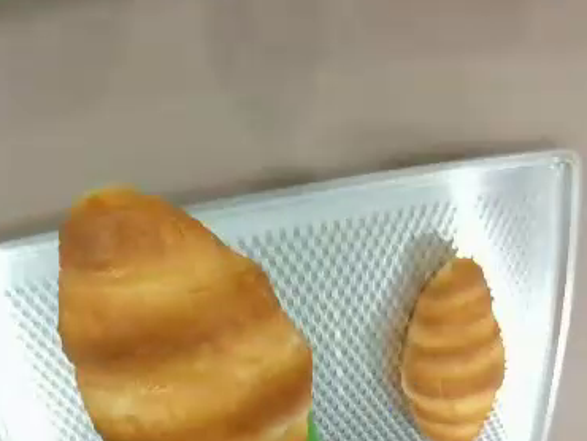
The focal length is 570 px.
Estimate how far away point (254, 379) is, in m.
0.11
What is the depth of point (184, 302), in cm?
10.7
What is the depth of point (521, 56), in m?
0.31
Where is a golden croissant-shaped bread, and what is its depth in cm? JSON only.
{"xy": [184, 349], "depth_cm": 10.6}
